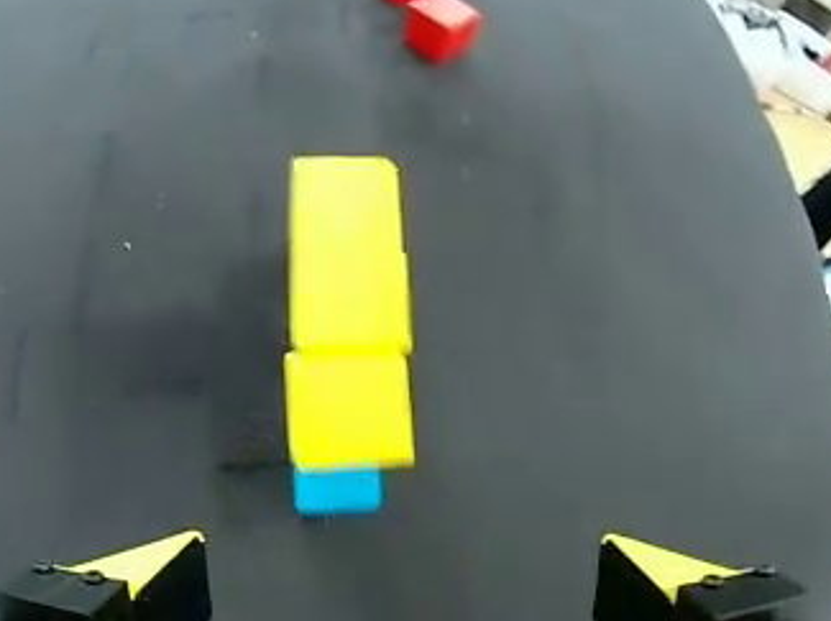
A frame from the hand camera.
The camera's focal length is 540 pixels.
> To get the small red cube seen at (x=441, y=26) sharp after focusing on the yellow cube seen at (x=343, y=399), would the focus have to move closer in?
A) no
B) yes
A
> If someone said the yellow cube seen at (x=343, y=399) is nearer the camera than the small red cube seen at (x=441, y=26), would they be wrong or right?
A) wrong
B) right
B
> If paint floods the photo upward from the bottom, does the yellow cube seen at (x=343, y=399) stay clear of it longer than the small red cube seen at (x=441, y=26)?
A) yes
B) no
B
